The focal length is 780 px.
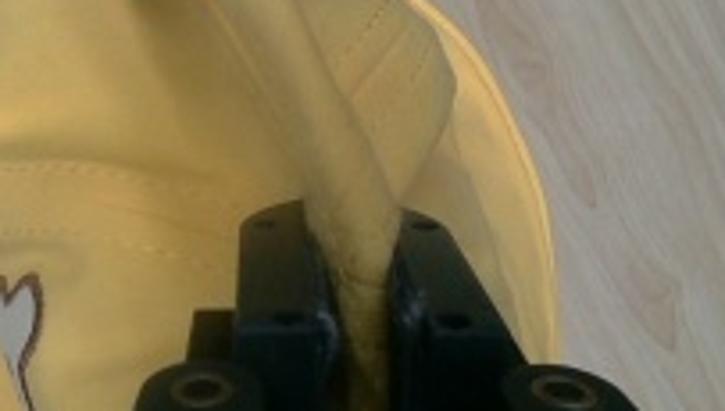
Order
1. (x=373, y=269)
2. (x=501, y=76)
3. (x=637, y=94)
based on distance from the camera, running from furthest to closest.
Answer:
(x=637, y=94) > (x=501, y=76) > (x=373, y=269)

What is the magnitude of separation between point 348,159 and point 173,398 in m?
0.040

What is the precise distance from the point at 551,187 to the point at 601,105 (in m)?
0.043

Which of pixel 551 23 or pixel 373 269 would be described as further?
pixel 551 23

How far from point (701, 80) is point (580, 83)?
6.2cm

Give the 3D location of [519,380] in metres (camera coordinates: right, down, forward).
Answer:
(0.015, 0.017, 0.076)

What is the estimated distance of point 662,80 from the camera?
13.60 inches

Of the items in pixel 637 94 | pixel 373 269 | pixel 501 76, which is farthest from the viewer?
pixel 637 94

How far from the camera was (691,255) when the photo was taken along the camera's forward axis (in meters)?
0.341

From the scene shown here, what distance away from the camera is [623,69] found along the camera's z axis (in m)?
0.338

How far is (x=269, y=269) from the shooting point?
90 mm

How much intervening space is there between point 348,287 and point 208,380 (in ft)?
0.092

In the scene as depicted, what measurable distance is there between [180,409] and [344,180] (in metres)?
0.039

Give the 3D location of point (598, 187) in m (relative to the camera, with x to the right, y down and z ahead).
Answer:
(0.093, -0.007, 0.326)

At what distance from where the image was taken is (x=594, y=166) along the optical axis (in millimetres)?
327

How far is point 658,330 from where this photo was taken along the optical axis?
33.1 cm

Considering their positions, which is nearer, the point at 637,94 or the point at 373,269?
the point at 373,269

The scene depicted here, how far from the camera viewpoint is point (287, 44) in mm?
95

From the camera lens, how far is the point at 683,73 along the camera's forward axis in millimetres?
350

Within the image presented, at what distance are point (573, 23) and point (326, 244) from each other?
0.852ft

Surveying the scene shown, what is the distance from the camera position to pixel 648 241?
33.3 cm

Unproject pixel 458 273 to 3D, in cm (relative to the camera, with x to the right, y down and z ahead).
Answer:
(1.1, 0.8, 9.2)
